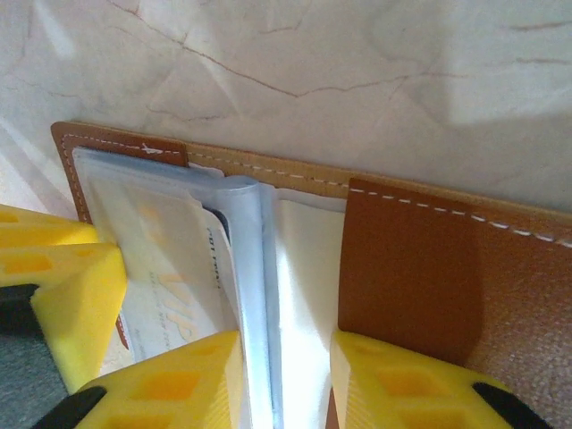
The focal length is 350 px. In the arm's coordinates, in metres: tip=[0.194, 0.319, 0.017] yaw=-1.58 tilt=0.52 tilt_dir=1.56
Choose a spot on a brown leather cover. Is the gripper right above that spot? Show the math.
Brown leather cover: at (493, 263)
Spot straight below the gripper: (296, 336)
Gap right in the image ≈ 0.040 m
Gap up in the image ≈ 0.037 m
Image right, in the arm's axes = (cos(yaw), sin(yaw)) = (cos(-1.58), sin(-1.58)) = (-0.009, -1.000)
Image up, in the arm's axes = (-sin(yaw), cos(yaw)) = (1.000, -0.009)
Move = gap right · image right + gap up · image up = 0.040 · (-0.009, -1.000) + 0.037 · (1.000, -0.009) = (0.037, -0.040) m
Target = tip + move = (0.194, 0.319) + (0.037, -0.040) = (0.231, 0.279) m
Distance to move = √(0.037² + (-0.040)²) = 0.054 m
Lined up (within 0.02 m)? 0.054 ≥ 0.02, so no
